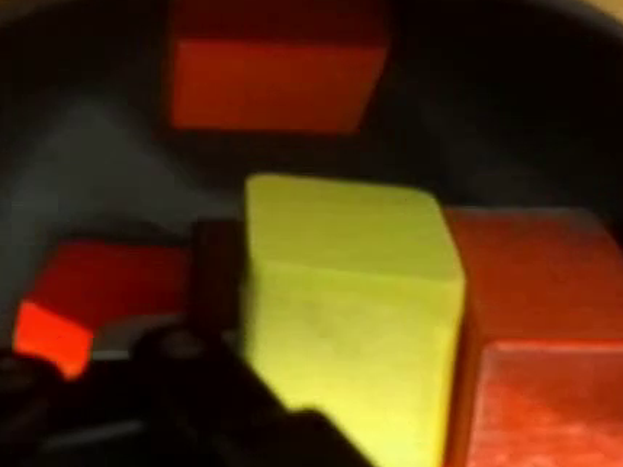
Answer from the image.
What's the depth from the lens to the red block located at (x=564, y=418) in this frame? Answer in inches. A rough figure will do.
6
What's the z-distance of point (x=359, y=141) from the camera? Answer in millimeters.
207
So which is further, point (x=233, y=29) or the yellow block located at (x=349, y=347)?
point (x=233, y=29)
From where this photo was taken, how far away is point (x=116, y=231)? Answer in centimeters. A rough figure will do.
21
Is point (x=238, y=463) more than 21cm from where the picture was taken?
no
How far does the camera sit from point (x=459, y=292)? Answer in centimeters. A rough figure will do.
14
